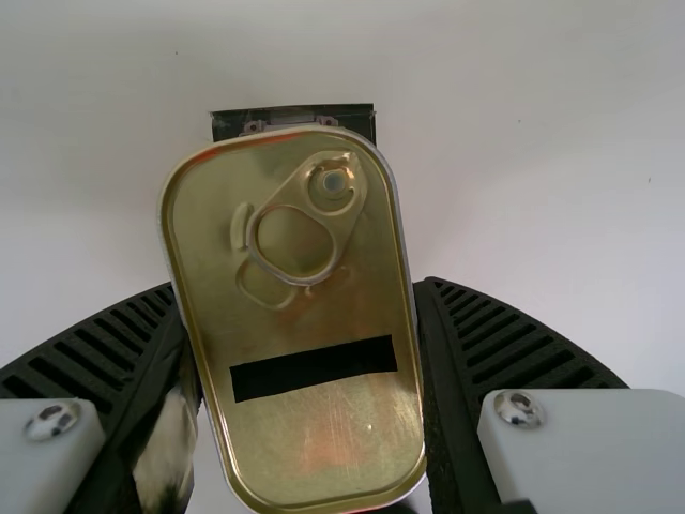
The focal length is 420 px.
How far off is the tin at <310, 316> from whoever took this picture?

10.2 centimeters.

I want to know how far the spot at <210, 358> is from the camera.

10.1 centimeters.

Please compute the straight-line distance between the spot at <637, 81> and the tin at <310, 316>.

19.9 centimeters.

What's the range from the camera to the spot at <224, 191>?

9.6 centimeters.

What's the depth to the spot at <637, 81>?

19.6 centimeters.

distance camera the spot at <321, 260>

10.0 centimeters.

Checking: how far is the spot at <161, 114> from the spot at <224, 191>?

10.1 centimeters.

